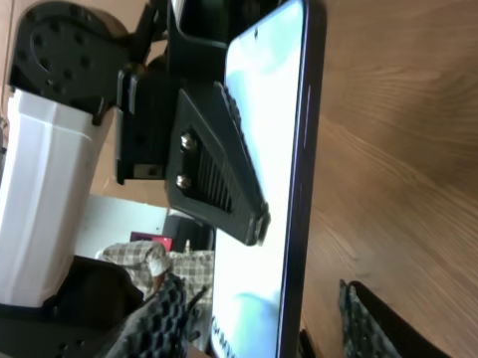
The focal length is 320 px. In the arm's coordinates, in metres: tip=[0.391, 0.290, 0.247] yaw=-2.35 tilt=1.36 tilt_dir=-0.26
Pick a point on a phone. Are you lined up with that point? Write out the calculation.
Phone: pixel (277, 51)
Where the gripper would land if lowered vertically: right of the image
Error right in the image ≈ 0.029 m (measured in the arm's xy plane; from this camera angle, the point appears left of the landing spot)
Error up in the image ≈ 0.073 m
Image right, in the arm's axes = (cos(yaw), sin(yaw)) = (cos(-2.35), sin(-2.35)) = (-0.703, -0.711)
Image up, in the arm's axes = (-sin(yaw), cos(yaw)) = (0.711, -0.703)
Move = error right × image right + error up × image up = 0.029 × (-0.703, -0.711) + 0.073 × (0.711, -0.703) = (0.032, -0.072) m
Goal = tip + move = (0.391, 0.290) + (0.032, -0.072) = (0.423, 0.218) m
Distance to move = √(0.032² + (-0.072)²) = 0.079 m
Lined up (within 0.02 m)? 0.079 ≥ 0.02, so no
